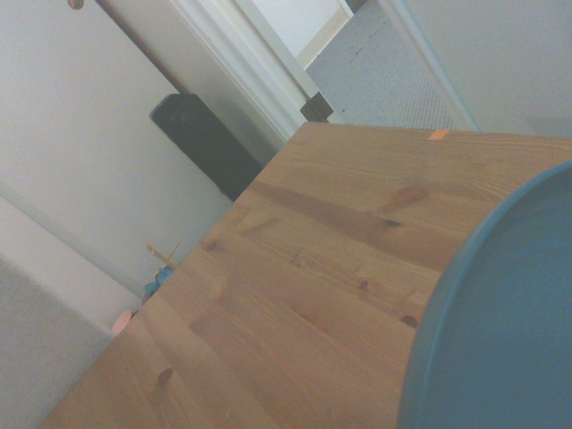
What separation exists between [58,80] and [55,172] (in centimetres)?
41.3

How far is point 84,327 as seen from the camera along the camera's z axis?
85.6 centimetres

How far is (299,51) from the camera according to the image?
4044mm

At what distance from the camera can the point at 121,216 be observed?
2.70 metres

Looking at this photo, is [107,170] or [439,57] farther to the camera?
[107,170]

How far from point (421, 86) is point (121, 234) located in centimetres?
167.1

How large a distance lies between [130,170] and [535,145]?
237.4cm

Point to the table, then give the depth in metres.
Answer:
(294, 296), 0.614 metres

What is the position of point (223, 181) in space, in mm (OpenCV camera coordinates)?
(-296, -155, 2577)

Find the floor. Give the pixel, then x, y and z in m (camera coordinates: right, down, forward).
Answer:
(380, 76), at (0.542, -0.795, 3.136)

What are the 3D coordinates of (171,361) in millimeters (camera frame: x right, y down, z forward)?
(-145, 186, 690)

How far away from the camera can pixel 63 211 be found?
2.56 m

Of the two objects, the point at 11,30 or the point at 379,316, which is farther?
the point at 11,30

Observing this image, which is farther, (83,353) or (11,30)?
(11,30)

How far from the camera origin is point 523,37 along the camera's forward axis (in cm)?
89.7

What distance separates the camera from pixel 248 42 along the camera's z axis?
210.0 cm

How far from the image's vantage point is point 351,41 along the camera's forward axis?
3842mm

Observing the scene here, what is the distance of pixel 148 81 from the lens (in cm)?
265.1

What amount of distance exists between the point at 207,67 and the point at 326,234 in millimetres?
1768
